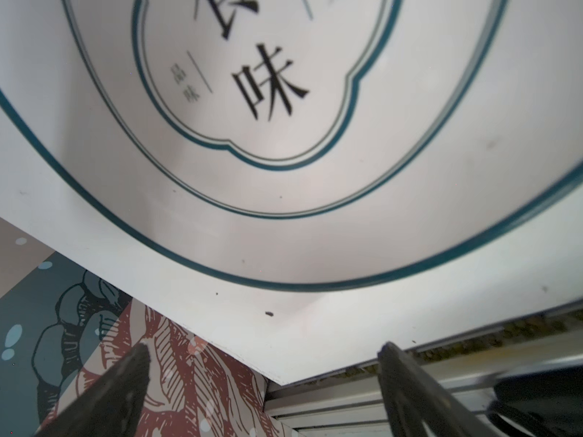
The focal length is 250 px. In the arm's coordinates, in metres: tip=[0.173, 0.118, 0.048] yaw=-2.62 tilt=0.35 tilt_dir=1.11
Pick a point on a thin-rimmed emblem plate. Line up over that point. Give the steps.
Thin-rimmed emblem plate: pixel (255, 189)
Where the gripper would land: (283, 272)
Error right in the image ≈ -0.013 m
Error up in the image ≈ 0.046 m
Image right, in the arm's axes = (cos(yaw), sin(yaw)) = (cos(-2.62), sin(-2.62)) = (-0.867, -0.498)
Image up, in the arm's axes = (-sin(yaw), cos(yaw)) = (0.498, -0.867)
Move = error right × image right + error up × image up = -0.013 × (-0.867, -0.498) + 0.046 × (0.498, -0.867) = (0.034, -0.033) m
New position = tip + move = (0.173, 0.118) + (0.034, -0.033) = (0.207, 0.085) m
Length of the move = √(0.034² + (-0.033)²) = 0.047 m
Already lined up (within 0.02 m)? 0.047 ≥ 0.02, so no
